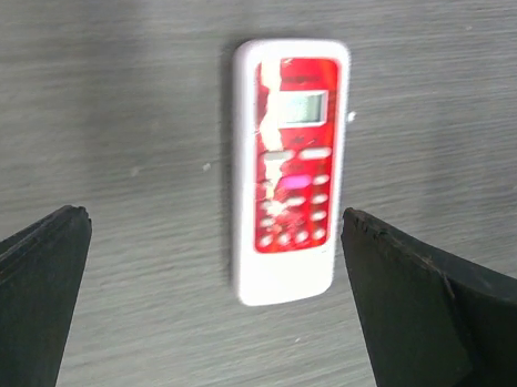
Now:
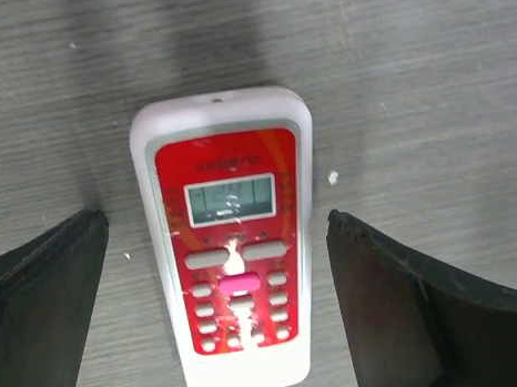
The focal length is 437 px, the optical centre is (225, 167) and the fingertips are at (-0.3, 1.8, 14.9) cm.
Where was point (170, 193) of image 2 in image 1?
[260, 98]
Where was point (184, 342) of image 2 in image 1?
[247, 237]
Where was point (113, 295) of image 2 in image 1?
[189, 204]
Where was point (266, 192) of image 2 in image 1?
[320, 105]
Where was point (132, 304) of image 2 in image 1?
[201, 215]
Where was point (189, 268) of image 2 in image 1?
[262, 163]
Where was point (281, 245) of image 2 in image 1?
[325, 150]
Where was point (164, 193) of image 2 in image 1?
[256, 98]
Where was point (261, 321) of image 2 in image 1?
[305, 220]
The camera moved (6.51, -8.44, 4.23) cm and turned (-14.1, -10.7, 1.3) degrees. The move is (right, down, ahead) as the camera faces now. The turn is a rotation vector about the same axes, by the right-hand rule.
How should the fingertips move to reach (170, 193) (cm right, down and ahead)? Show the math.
Same point in image 1: (260, 98)
Lens distortion: small
With the camera's turn undone = (260, 98) rotated by (14.1, 10.7, -1.3) degrees = (348, -26)
Shift in y = -26 − 193 = -219 px
Pixels from centre = -26 − 167 = -193 px
Depth = (focal length × move down − pixels from centre × move ahead) / shift = (437 × (-8.44) − (-193) × 4.23) / (-219) = (-3688.28 − (-816.39)) / (-219) = -2871.89 / (-219) = 13.1 cm
Right of the camera = (x − centre x) × depth / focal length = (170 − 225) × 13.1 / 437 = -1.6 cm
Down from the camera = (y − centre y) × depth / focal length = (193 − 167) × 13.1 / 437 = 0.8 cm
From the fingertips = (right, down, depth) − fingertips = (-1.6, 0.8, 13.1) − (-0.3, 1.8, 14.9) = (-1.3, -1.0, -1.8) cm
Between the fingers? no
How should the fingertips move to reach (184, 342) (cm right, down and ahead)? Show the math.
Same point in image 1: (247, 237)
Lens distortion: small
With the camera's turn undone = (247, 237) rotated by (14.1, 10.7, -1.3) degrees = (331, 127)
Shift in y = 127 − 342 = -215 px
Pixels from centre = 127 − 167 = -40 px
Depth = (focal length × move down − pixels from centre × move ahead) / shift = (437 × (-8.44) − (-40) × 4.23) / (-215) = (-3688.28 − (-169.2)) / (-215) = -3519.08 / (-215) = 16.4 cm
Right of the camera = (x − centre x) × depth / focal length = (184 − 225) × 16.4 / 437 = -1.5 cm
Down from the camera = (y − centre y) × depth / focal length = (342 − 167) × 16.4 / 437 = 6.6 cm
From the fingertips = (right, down, depth) − fingertips = (-1.5, 6.6, 16.4) − (-0.3, 1.8, 14.9) = (-1.2, 4.8, 1.5) cm
Between the fingers? no
